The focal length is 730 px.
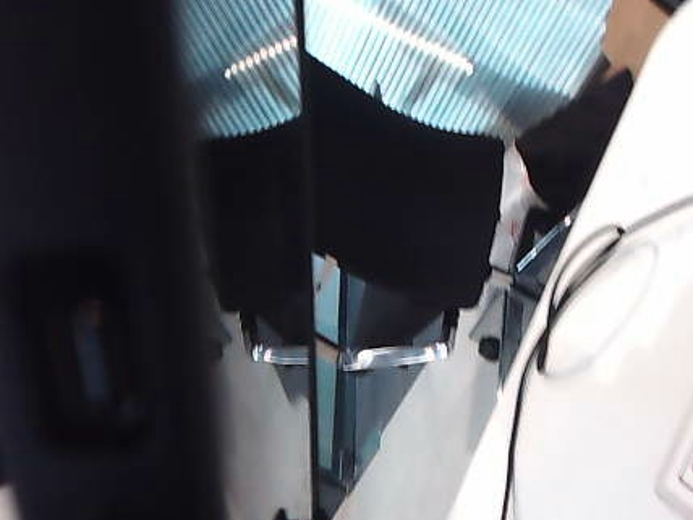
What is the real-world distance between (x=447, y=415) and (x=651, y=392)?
1.747m

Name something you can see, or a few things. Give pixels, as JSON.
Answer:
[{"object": "phone", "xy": [62, 277]}]

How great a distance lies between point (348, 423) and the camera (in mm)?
2985

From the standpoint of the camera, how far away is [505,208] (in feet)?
6.764

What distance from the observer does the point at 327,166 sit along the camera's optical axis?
153.3 centimetres

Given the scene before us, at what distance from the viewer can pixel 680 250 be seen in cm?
40.2

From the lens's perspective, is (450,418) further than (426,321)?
Yes

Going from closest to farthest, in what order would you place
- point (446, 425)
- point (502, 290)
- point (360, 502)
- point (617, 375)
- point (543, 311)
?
1. point (617, 375)
2. point (543, 311)
3. point (502, 290)
4. point (446, 425)
5. point (360, 502)

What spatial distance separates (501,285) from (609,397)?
1427mm

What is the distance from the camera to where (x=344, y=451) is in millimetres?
2929

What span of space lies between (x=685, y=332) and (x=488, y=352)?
5.338ft

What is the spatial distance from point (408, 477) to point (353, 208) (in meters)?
1.025

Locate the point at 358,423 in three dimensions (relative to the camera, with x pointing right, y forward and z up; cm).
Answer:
(4.8, 288.8, -64.1)

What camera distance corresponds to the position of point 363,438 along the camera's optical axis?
2767 millimetres

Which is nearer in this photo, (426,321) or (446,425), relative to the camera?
(426,321)

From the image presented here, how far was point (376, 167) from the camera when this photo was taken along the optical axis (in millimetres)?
1575

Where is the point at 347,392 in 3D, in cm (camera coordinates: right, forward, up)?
(0.3, 304.9, -55.0)

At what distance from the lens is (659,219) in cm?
43.0
